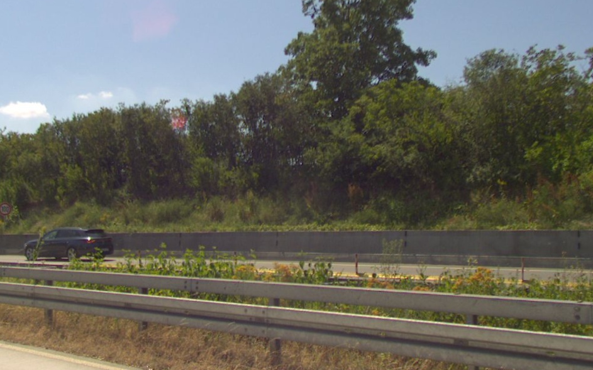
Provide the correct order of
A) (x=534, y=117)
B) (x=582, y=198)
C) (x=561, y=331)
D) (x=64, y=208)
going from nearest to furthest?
(x=561, y=331)
(x=582, y=198)
(x=534, y=117)
(x=64, y=208)

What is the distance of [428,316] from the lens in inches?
244

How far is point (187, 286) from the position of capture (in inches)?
277

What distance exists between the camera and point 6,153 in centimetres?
3751

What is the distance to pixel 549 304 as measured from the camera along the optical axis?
16.6ft

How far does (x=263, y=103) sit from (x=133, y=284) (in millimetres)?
23529

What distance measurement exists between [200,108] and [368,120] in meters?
9.10

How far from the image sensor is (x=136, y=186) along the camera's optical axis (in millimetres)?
31945

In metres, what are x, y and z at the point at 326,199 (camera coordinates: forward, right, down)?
(25.50, 1.14, 0.56)

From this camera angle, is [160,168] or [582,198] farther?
[160,168]

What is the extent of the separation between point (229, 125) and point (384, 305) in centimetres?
2640

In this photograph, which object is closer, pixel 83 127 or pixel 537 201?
pixel 537 201

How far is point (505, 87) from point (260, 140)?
11.4m

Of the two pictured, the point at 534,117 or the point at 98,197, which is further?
the point at 98,197

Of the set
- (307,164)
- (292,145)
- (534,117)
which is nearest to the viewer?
(534,117)

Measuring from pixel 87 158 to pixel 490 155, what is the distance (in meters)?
20.7

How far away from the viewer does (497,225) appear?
2128cm

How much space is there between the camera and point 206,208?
28266 millimetres

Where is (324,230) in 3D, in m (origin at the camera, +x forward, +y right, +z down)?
(23.63, 0.99, 1.64)

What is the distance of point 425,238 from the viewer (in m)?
21.7

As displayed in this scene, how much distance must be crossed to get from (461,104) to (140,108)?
52.7 ft

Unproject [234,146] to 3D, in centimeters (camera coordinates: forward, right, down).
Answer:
(3123, -312, -185)

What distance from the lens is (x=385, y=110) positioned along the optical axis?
25205 mm
